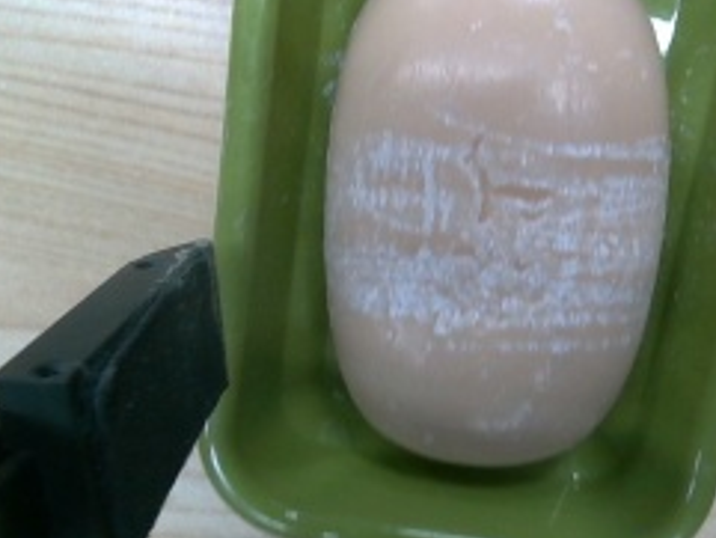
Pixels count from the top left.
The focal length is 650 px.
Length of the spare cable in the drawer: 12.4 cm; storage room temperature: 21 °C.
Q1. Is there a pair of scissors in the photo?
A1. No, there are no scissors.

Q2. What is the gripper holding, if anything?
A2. The gripper doesn't appear to be holding anything.

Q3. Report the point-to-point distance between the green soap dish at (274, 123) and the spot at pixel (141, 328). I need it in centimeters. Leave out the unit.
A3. 4.5

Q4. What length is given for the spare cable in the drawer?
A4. 12.4 cm

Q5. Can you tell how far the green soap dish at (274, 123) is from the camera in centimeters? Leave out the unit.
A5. 10.5

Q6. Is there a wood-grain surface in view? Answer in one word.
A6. Yes

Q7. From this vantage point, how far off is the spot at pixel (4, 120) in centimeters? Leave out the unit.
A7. 14.6

